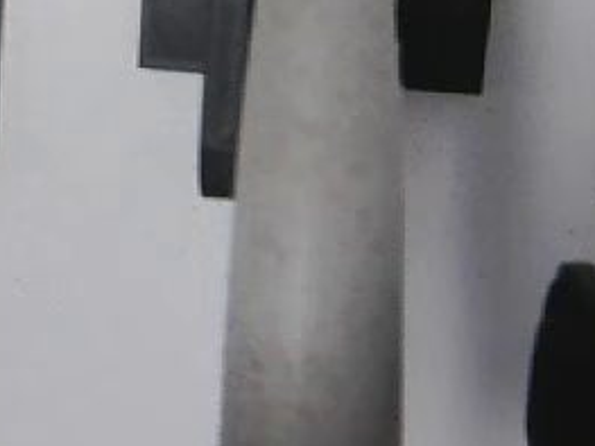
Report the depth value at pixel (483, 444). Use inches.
Depth: 11.0in.
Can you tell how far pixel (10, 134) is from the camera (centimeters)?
Estimated at 26.3cm.
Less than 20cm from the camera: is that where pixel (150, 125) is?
Nope
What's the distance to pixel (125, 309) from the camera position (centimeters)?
I'd say 27.3cm.
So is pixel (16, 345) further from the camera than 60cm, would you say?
Nope
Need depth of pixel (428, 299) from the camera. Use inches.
10.6in or so.
